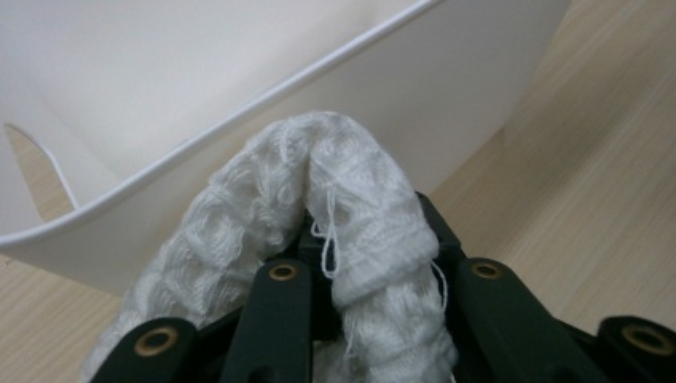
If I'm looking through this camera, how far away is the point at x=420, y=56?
The distance from the camera to the point at x=420, y=56 is 11.4 cm.
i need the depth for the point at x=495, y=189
Along the camera's viewing axis, the point at x=495, y=189 is 22.3 cm out.
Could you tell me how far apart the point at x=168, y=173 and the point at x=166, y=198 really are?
The direct distance between the point at x=168, y=173 and the point at x=166, y=198 works out to 0.8 cm.
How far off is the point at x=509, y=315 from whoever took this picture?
In camera coordinates, the point at x=509, y=315 has a depth of 6.0 cm.
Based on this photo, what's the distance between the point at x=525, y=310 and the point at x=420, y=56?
The real-world distance between the point at x=525, y=310 and the point at x=420, y=56 is approximately 8.5 cm.
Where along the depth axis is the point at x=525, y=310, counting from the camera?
Judging by eye, the point at x=525, y=310 is 6.1 cm from the camera.
